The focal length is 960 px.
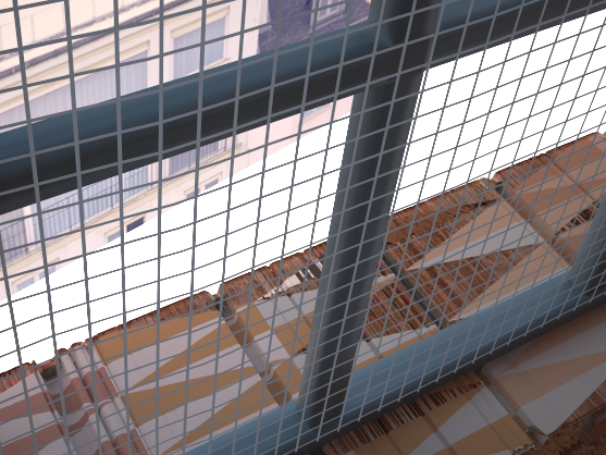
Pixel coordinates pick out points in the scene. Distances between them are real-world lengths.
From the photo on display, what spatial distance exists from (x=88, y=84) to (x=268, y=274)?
15.4ft

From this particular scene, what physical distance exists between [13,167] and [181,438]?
1.45 feet

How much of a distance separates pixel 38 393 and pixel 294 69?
0.46m

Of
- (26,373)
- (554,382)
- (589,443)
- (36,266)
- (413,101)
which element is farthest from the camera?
(36,266)

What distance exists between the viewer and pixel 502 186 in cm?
107

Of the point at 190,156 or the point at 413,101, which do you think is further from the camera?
the point at 190,156

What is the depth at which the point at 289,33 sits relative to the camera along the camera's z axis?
642 cm

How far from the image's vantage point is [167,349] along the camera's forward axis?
88 centimetres

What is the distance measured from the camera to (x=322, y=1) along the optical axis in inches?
254

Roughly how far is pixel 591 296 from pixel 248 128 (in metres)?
0.55

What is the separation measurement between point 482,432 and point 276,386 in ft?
0.59

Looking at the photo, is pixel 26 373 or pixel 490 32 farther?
pixel 26 373

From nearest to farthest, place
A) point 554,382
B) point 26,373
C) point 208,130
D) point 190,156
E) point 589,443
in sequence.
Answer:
point 208,130
point 26,373
point 554,382
point 589,443
point 190,156

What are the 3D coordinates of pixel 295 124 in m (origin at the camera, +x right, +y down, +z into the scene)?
(-0.06, -0.78, 7.22)

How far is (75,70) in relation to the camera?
17.2ft

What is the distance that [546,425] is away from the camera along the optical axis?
0.87 metres

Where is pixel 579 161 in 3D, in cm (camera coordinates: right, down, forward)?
(31, -8, 110)

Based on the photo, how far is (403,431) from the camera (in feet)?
2.79

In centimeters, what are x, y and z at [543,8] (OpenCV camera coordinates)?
(13, -12, 52)

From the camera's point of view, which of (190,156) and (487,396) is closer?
(487,396)

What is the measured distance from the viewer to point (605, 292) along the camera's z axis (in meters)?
0.89

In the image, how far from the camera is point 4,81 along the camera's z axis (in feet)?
16.2

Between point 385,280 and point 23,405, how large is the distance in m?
0.36
